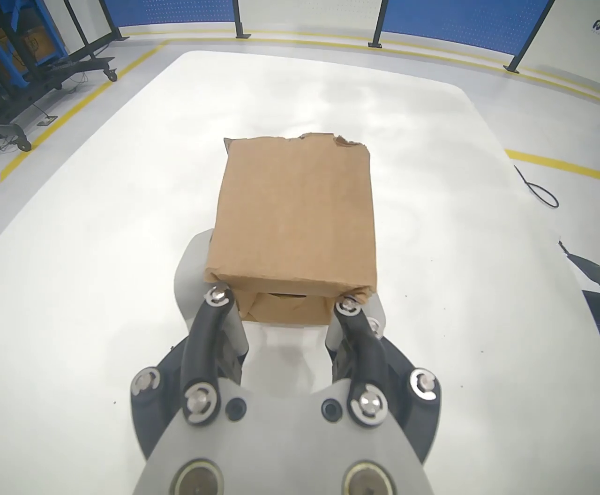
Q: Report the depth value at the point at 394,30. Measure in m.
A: roughly 2.097 meters
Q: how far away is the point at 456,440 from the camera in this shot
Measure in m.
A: roughly 0.130 meters
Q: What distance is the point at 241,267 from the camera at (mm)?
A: roughly 88 millimeters
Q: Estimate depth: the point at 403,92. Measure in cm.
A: roughly 39.6 centimeters
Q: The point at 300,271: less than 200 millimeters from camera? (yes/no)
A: yes
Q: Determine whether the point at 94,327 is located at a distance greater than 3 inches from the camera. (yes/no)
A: yes
